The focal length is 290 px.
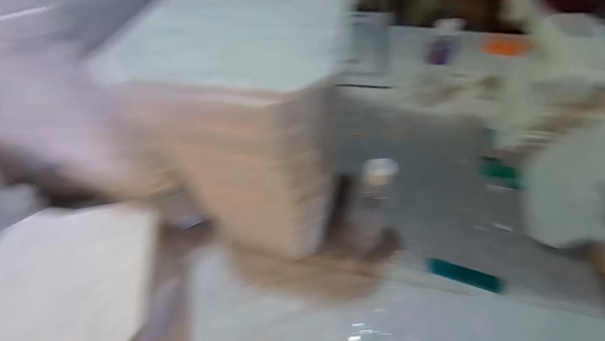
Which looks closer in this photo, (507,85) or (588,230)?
(588,230)

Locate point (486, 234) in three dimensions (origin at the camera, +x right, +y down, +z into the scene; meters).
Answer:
(0.353, 0.122, 0.561)

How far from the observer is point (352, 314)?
1.517 ft

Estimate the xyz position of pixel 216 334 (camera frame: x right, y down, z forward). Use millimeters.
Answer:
(-127, 243, 433)

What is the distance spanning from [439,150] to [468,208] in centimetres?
14.7

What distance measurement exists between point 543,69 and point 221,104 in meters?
0.692

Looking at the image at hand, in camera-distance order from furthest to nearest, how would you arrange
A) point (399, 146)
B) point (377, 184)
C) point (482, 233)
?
point (399, 146), point (482, 233), point (377, 184)

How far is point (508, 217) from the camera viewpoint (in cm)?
55.6

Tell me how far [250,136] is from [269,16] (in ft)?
0.441

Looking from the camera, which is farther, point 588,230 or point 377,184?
point 588,230

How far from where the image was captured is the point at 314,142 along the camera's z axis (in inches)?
10.93

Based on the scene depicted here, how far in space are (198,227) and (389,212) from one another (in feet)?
1.210

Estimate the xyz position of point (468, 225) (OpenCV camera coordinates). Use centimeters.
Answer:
(33.5, 11.2, 59.2)

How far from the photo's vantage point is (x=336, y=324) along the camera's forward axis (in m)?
0.455

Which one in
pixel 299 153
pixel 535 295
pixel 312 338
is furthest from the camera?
pixel 535 295

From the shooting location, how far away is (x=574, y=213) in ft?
1.788

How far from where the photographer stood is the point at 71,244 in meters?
0.439

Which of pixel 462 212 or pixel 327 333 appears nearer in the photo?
pixel 327 333

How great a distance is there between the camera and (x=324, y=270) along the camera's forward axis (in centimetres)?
50.3

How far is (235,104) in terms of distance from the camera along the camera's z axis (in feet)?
0.725

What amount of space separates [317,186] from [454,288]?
31.9cm

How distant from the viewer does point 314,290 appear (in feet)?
1.580

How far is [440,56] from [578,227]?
437mm
